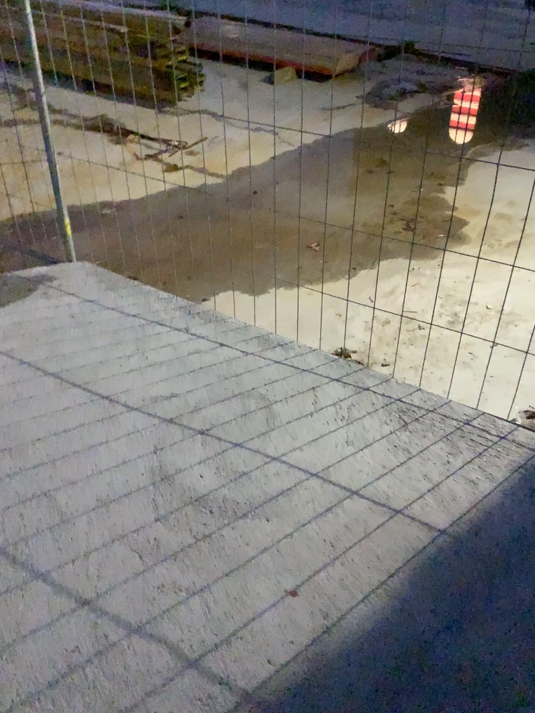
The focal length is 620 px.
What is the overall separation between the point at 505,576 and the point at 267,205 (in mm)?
3130

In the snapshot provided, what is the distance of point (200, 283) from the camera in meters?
3.34

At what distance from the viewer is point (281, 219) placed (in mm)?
3992

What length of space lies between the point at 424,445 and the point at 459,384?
2.46 feet

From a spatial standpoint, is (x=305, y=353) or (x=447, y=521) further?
(x=305, y=353)

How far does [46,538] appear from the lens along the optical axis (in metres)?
1.71

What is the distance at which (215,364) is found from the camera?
7.65 ft

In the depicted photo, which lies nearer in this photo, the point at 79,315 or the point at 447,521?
the point at 447,521

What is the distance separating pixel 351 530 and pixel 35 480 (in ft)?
3.16

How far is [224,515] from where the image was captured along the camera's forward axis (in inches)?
68.7

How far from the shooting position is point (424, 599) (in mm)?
1498

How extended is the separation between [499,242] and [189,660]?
3.00 meters

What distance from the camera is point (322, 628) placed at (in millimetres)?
1456

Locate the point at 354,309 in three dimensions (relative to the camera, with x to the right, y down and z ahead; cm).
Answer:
(43, -23, 304)

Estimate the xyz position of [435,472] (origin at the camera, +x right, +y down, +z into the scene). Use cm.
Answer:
(50, 34, 184)

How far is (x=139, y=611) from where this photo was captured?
4.97 ft

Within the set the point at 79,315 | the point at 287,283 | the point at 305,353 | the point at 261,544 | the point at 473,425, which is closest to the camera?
the point at 261,544

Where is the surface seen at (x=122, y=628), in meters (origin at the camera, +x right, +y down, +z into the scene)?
(-0.35, 0.65, 1.48)

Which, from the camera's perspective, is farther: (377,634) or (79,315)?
(79,315)

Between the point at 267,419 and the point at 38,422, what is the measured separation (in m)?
0.78

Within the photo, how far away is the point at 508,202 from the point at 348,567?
10.8 feet

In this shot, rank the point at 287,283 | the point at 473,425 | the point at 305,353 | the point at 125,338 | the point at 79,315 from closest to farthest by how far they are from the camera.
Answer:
the point at 473,425
the point at 305,353
the point at 125,338
the point at 79,315
the point at 287,283

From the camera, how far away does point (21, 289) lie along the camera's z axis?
295 centimetres
